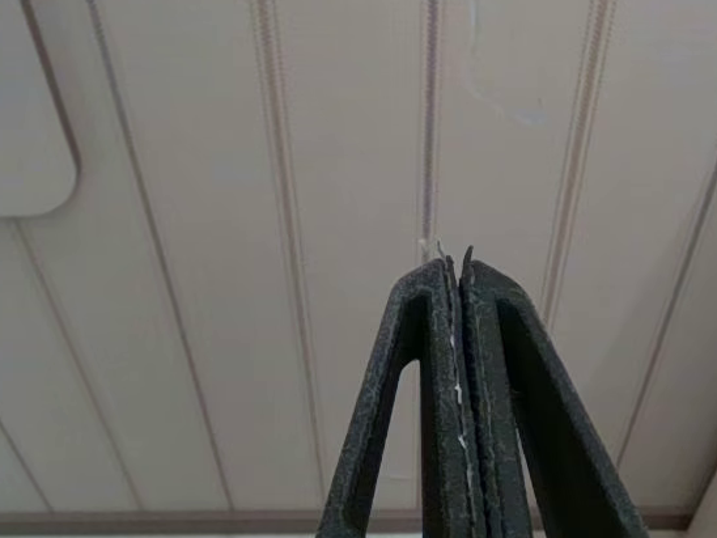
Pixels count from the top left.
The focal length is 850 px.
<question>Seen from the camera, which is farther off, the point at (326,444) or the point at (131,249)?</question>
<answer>the point at (326,444)</answer>
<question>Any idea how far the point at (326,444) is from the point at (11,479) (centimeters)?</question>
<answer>40.6 centimeters</answer>
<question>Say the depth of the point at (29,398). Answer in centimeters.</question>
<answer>95.7 centimeters</answer>
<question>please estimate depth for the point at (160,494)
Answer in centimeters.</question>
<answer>109.9 centimeters</answer>
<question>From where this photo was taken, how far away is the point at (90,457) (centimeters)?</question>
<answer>103.9 centimeters</answer>
